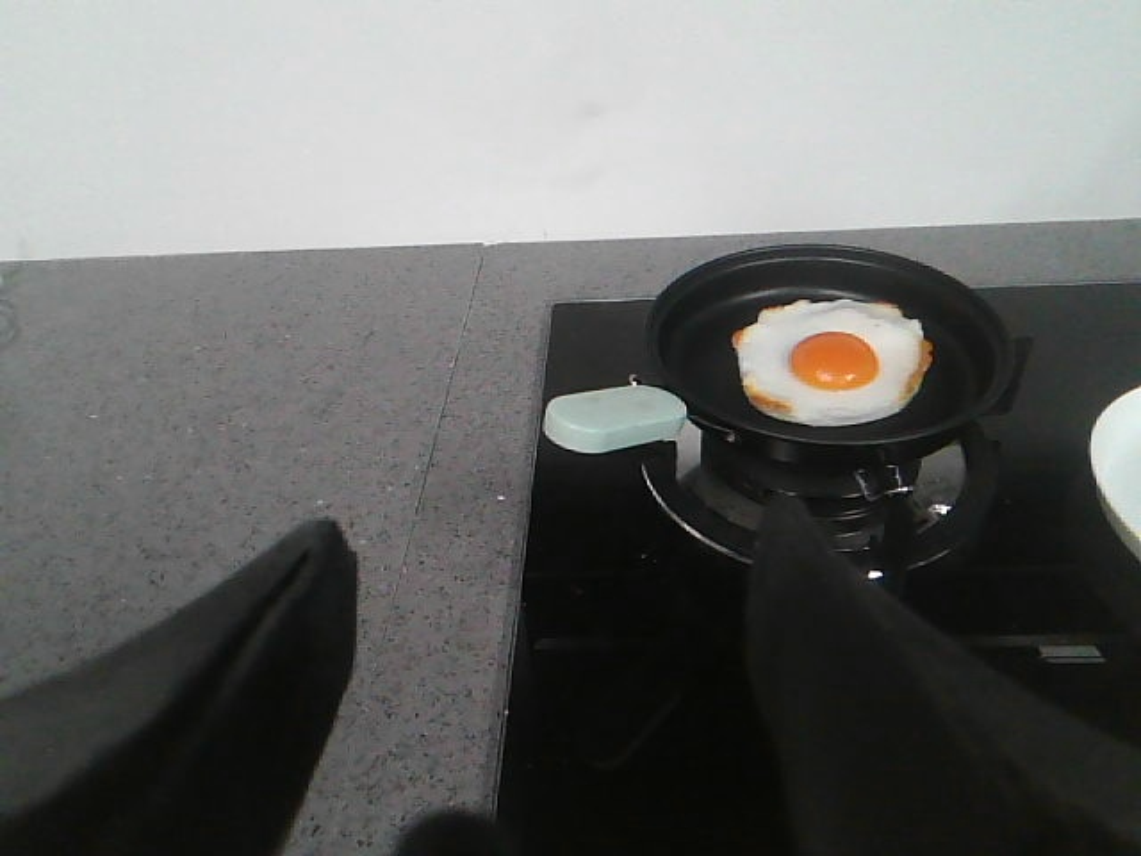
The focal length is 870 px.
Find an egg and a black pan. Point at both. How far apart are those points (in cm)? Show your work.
Egg: pixel (822, 364), depth ≈ 40.7 cm
Black pan: pixel (719, 298), depth ≈ 46.8 cm
Offset across the image ≈ 5.3 cm
Depth offset = 46.8 - 40.7 = 6.1 cm
Distance = √(offset across the image² + depth offset²) = √(5.3² + 6.1²) = 8.1 cm
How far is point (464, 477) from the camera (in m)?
0.482
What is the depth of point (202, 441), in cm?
52.2
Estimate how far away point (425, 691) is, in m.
0.374
